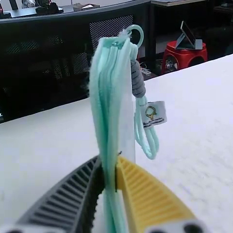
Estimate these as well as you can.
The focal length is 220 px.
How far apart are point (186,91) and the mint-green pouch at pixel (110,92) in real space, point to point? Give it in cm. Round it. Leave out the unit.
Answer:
43
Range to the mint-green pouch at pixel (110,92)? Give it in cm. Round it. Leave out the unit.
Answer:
12
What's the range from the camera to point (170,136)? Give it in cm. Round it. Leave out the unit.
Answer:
39
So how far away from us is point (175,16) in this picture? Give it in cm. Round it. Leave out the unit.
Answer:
193
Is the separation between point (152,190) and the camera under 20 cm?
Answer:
yes
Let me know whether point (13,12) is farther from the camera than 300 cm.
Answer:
no
